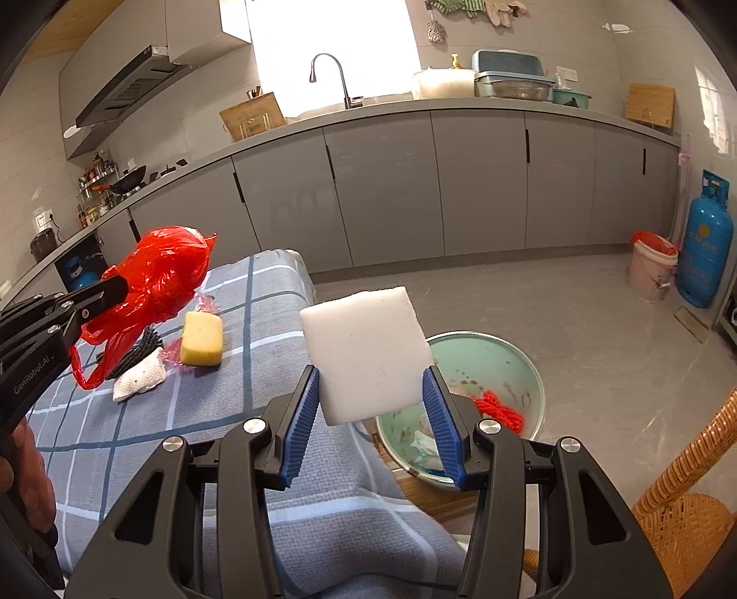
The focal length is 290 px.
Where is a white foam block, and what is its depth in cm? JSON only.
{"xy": [367, 346], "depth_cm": 12.5}
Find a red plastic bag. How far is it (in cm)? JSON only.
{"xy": [167, 265], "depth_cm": 13.3}
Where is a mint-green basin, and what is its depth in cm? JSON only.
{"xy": [474, 362], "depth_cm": 42.2}
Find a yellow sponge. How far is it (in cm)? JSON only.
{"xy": [203, 329], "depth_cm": 29.8}
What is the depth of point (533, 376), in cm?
31.8
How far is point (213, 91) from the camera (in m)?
1.23
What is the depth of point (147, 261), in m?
0.13
